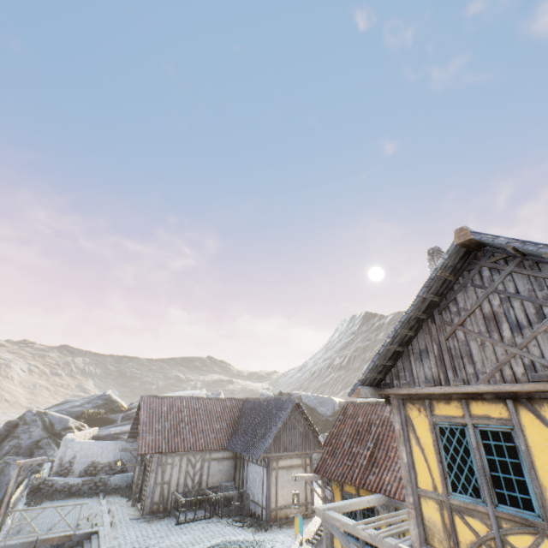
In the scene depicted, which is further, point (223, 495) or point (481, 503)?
point (223, 495)

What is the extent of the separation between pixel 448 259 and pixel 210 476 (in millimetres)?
18664

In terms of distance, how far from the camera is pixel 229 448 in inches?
691

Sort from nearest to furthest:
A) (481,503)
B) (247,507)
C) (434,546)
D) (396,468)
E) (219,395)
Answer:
(481,503), (434,546), (396,468), (247,507), (219,395)

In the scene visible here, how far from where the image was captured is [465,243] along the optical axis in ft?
18.3

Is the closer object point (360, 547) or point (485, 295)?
point (485, 295)

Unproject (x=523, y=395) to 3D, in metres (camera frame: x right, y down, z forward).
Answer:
(4.42, 2.15, 4.85)

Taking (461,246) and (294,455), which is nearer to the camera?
(461,246)

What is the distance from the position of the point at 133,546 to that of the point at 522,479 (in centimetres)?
1493

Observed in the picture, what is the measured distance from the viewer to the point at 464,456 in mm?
5402

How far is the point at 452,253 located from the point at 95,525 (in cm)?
1970

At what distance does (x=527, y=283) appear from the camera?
16.5 feet

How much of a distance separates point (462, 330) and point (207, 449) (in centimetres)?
1725

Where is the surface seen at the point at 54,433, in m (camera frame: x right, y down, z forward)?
(-20.54, 14.93, 25.62)

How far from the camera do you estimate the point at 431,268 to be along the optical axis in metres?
12.1

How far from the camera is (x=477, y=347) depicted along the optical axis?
5.45 metres

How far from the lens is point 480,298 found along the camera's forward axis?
18.3 feet

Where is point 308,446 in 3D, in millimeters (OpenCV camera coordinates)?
(2114, 10518, 16703)

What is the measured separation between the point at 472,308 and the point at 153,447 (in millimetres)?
17864

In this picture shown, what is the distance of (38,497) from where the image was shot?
55.6 ft

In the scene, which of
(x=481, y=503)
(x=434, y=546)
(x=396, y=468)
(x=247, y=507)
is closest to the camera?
(x=481, y=503)

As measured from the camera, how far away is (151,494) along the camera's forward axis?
49.8ft

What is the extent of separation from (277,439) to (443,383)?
1285cm
